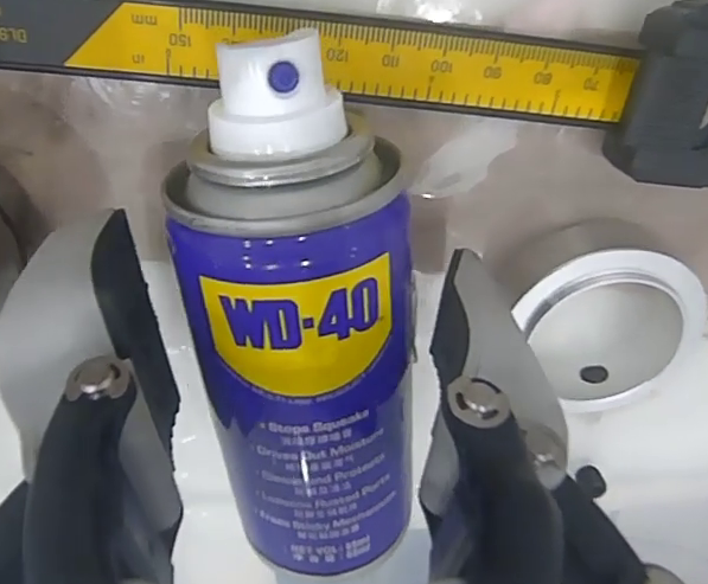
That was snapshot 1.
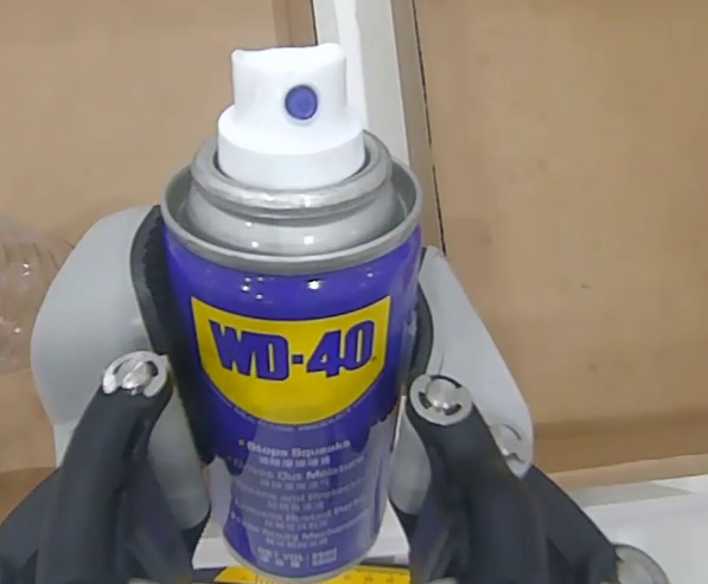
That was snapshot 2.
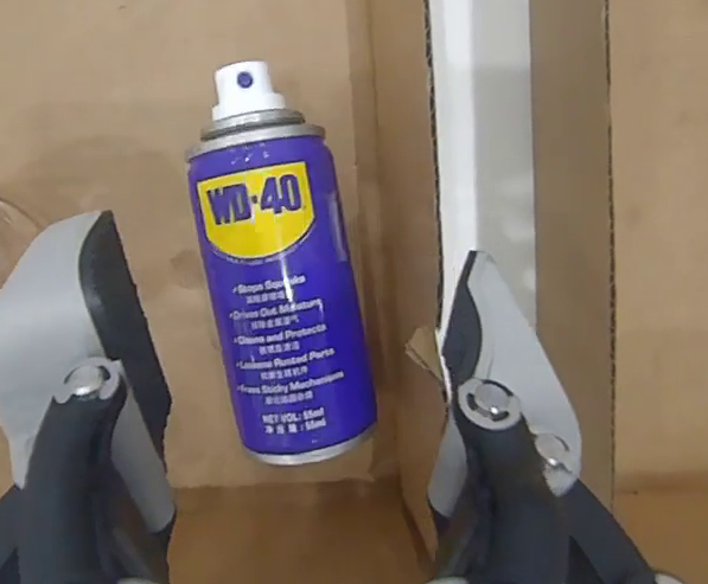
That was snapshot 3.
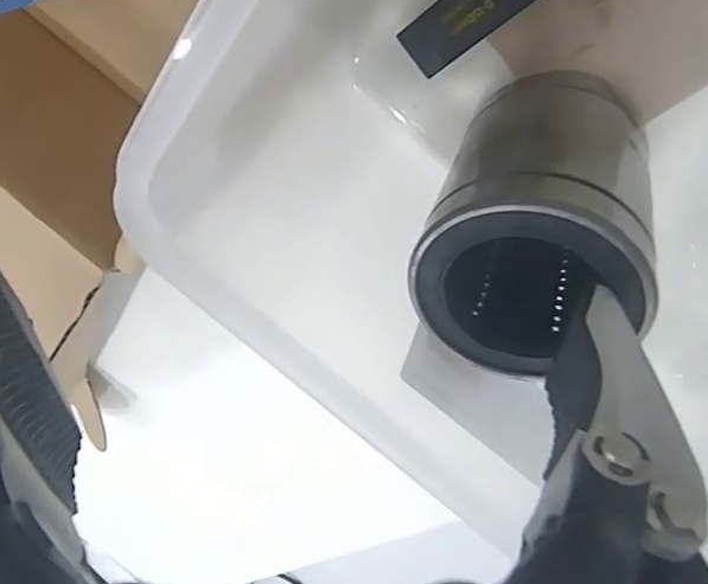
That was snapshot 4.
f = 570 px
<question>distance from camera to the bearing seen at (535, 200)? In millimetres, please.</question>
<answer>118</answer>
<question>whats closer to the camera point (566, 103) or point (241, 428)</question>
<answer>point (566, 103)</answer>
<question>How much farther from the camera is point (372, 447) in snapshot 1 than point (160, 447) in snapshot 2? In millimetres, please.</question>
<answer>22</answer>
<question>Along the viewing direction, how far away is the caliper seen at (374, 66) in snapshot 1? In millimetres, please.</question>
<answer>108</answer>
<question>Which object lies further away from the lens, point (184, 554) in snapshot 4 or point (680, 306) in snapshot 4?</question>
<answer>point (184, 554) in snapshot 4</answer>
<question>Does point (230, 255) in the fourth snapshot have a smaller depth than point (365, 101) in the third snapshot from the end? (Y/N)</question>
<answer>Y</answer>
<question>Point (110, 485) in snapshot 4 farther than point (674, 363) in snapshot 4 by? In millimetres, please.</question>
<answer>278</answer>
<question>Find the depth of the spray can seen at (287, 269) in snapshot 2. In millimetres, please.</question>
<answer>87</answer>
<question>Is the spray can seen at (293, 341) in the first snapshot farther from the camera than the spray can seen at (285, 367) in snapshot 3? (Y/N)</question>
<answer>N</answer>
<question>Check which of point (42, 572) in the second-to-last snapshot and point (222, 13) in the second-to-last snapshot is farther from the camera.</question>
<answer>point (222, 13) in the second-to-last snapshot</answer>
